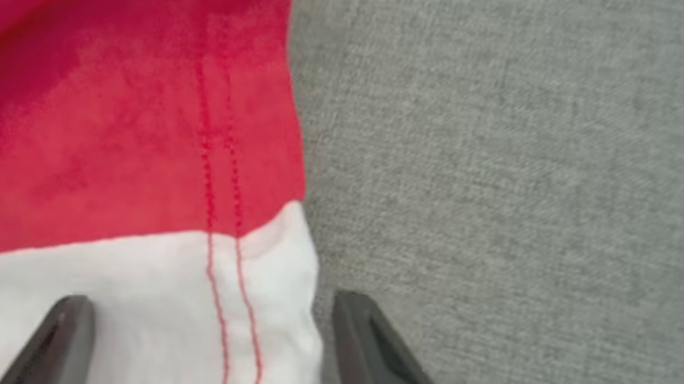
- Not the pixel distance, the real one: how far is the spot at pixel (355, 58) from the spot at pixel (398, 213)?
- Best guess: 1.6 inches.
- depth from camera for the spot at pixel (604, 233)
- 5.2 inches.
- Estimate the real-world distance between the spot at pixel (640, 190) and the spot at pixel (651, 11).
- Around 1.9 inches.
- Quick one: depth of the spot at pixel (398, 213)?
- About 5.2 inches from the camera.
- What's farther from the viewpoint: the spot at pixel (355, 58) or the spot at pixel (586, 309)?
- The spot at pixel (355, 58) is the farther one.
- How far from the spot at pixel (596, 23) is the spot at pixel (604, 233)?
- approx 2.1 inches
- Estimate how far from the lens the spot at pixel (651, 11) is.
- Depth: 6.4 inches.
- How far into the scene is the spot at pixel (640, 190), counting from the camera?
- It's 5.5 inches away.
